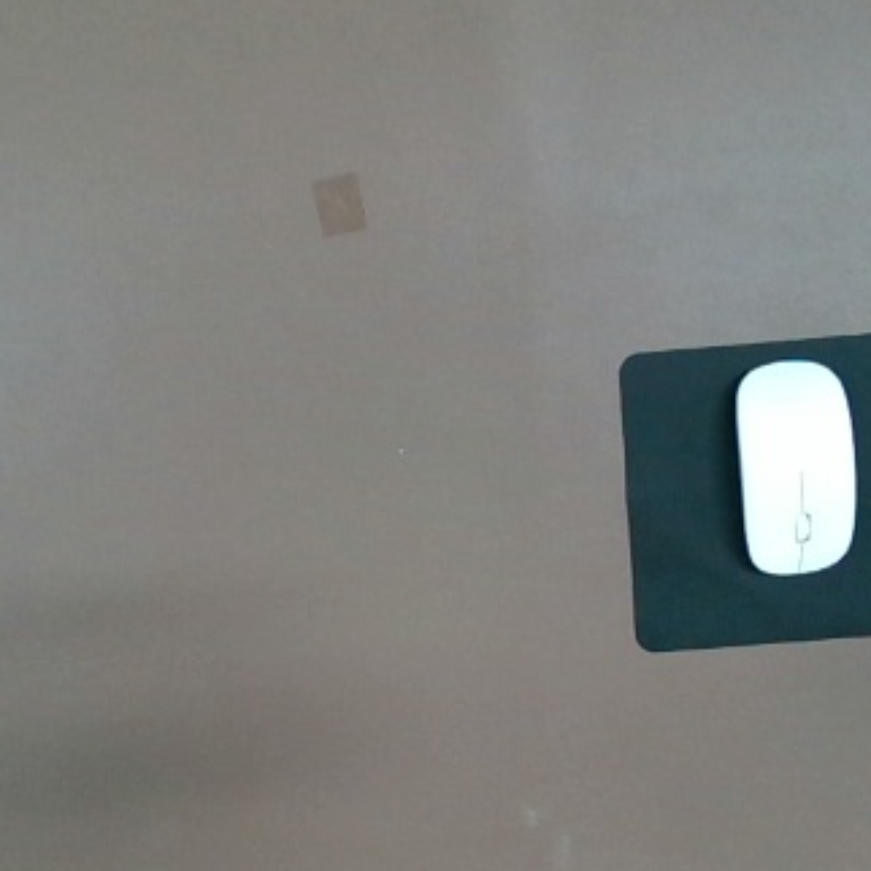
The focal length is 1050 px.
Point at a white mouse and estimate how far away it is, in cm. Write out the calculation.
Pixel: (793, 407)
Endpoints: (790, 360), (804, 571)
Apparent size = sqrt((804 - 790)^2 + (571 - 360)^2) = 211 px
Actual size: about 11.3 cm
Distance = focal length * actual size / apparent size = 1050 * 11.3 / 211 = 56.2 cm
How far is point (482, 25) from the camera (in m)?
0.532
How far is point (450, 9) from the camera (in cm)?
53.2
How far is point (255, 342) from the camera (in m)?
0.561
